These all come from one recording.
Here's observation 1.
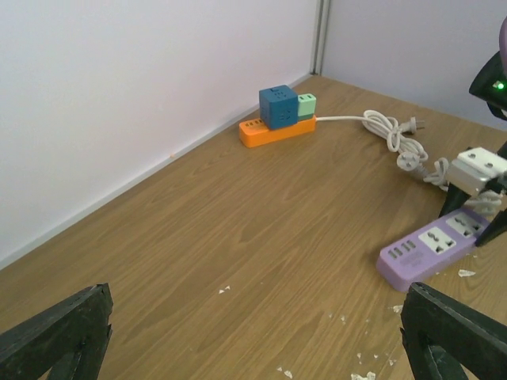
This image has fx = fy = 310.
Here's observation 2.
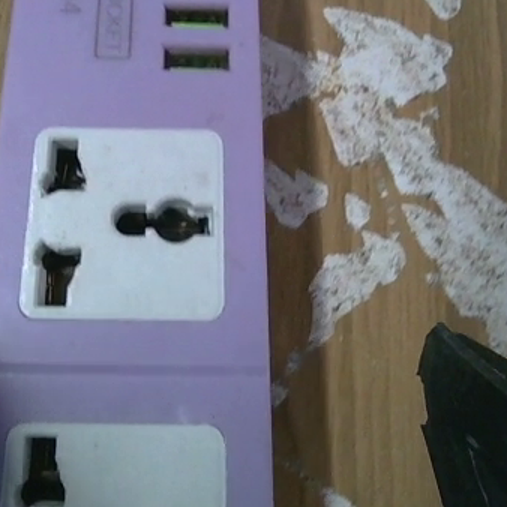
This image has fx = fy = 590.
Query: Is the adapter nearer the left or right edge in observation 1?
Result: right
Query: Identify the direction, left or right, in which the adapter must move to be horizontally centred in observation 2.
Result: right
